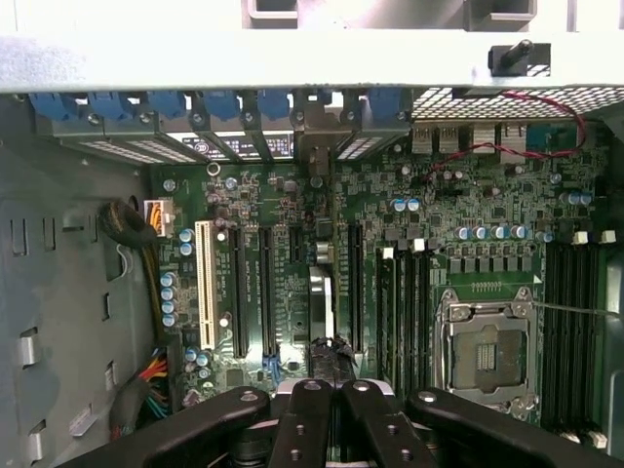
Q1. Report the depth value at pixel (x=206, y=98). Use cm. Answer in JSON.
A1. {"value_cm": 14.0}

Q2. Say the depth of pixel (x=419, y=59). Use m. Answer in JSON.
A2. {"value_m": 0.114}

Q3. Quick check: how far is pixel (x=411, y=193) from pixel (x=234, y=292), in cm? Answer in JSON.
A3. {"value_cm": 14.1}

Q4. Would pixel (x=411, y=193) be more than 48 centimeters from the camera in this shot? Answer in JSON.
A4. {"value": false}

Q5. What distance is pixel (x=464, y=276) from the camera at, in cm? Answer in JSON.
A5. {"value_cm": 27.3}

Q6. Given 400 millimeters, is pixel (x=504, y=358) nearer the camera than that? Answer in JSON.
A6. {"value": true}

